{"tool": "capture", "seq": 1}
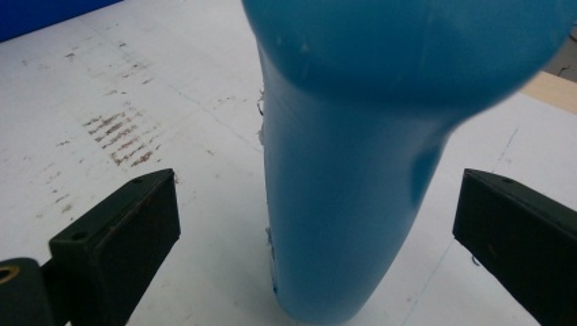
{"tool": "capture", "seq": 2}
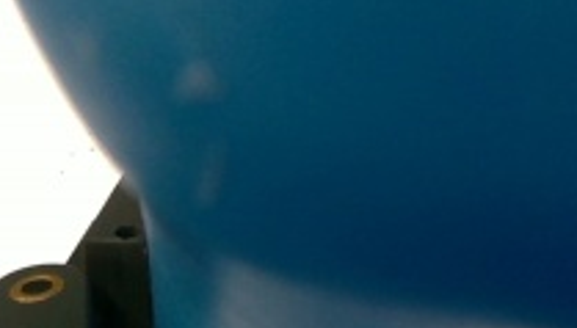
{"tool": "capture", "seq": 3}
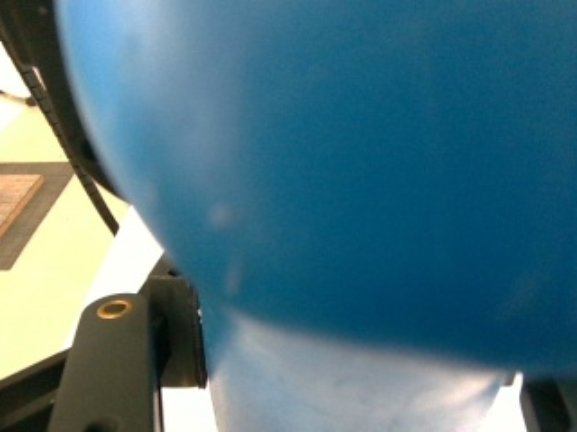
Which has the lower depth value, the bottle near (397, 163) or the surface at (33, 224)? Between the surface at (33, 224) and the bottle near (397, 163), the nearer to the camera turns out to be the bottle near (397, 163).
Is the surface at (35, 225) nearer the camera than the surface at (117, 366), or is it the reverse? Comparing the surface at (35, 225) with the surface at (117, 366), the nearer to the camera is the surface at (117, 366).
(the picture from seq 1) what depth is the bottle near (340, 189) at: The bottle near (340, 189) has a depth from the camera of 2.2 inches.
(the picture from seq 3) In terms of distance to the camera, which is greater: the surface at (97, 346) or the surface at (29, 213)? Ranking the surface at (97, 346) and the surface at (29, 213) by depth, the farther comes out as the surface at (29, 213).
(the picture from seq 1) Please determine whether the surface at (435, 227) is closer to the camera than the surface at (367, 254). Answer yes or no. No.
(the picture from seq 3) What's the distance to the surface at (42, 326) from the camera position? The z-distance from the camera to the surface at (42, 326) is 48.0 inches.
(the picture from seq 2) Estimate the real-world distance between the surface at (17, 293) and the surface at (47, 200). Between the surface at (17, 293) and the surface at (47, 200), the distance is 5.8 inches.
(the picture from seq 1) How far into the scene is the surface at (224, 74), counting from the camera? The surface at (224, 74) sits 10.9 inches from the camera.
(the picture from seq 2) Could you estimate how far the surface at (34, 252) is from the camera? The photo places the surface at (34, 252) at a depth of 7.7 inches.
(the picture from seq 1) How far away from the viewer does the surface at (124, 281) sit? Seen from the camera, the surface at (124, 281) lies at a depth of 2.6 inches.
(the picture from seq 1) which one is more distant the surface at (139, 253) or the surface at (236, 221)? Of the surface at (139, 253) and the surface at (236, 221), the one sitting further away is the surface at (236, 221).
